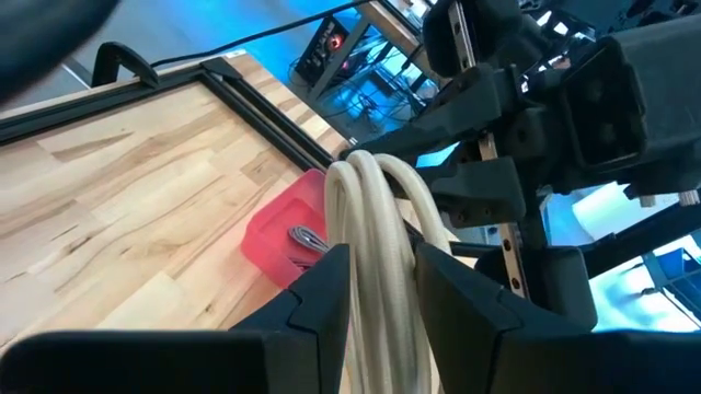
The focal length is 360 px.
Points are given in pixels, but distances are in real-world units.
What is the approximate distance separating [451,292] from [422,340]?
3.5 cm

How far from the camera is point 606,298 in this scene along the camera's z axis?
3386mm

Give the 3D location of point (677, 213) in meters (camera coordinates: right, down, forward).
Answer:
(0.451, 0.019, 0.488)

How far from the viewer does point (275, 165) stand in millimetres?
649

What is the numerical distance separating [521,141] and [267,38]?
2.921m

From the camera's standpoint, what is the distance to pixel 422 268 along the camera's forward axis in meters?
0.098

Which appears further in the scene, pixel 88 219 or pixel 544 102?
pixel 88 219

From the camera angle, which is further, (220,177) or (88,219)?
(220,177)

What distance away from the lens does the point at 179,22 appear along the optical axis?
2226mm

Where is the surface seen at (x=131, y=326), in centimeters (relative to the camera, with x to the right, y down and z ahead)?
(-23.6, 13.5, 37.5)

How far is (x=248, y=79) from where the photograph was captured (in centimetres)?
74.4

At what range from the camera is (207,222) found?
19.69 inches

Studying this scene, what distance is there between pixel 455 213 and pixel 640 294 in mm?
4989

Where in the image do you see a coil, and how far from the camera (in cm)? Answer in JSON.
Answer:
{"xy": [372, 197], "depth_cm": 11.7}

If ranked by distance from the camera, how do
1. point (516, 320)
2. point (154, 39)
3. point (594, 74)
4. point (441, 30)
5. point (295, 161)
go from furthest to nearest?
point (154, 39), point (295, 161), point (441, 30), point (594, 74), point (516, 320)

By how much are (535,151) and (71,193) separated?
49.1 centimetres

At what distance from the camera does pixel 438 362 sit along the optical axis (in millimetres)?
87

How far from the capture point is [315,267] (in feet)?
0.285
